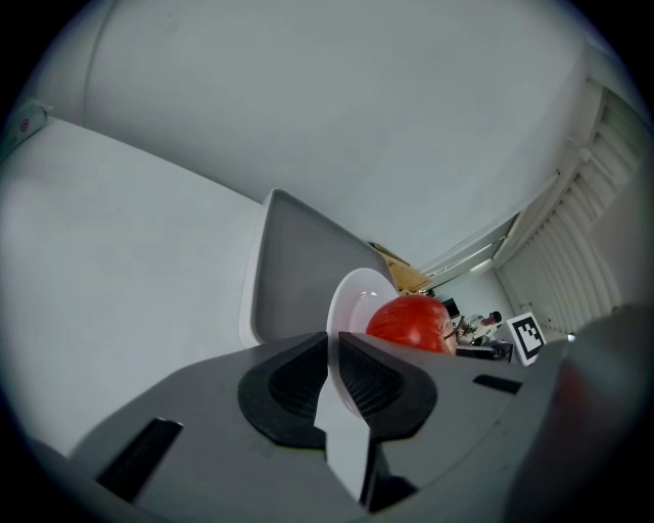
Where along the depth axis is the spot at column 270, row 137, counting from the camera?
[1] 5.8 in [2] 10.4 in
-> [2]
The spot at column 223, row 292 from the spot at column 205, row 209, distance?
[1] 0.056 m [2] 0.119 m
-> [2]
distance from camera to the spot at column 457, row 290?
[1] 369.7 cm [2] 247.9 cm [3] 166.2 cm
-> [1]
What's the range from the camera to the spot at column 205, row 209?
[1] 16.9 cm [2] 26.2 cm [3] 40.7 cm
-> [1]
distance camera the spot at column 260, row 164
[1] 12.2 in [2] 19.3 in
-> [1]
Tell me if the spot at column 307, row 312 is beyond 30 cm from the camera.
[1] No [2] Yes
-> [1]
